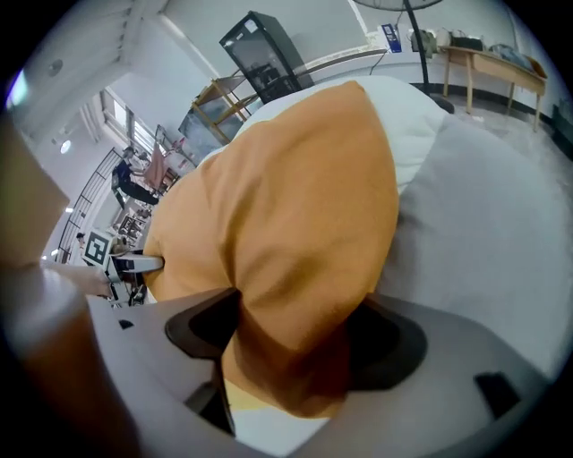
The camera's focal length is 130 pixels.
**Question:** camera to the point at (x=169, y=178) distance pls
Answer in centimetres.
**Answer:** ~257.8 cm

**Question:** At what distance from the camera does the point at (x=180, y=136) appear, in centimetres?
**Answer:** ~195.8 cm

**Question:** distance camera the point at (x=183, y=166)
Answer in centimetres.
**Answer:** ~174.7 cm

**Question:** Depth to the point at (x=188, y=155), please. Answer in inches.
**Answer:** ~72.5 in

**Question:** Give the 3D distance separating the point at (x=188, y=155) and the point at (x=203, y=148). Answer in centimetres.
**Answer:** ~67.9 cm

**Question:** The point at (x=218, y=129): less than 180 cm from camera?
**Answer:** yes

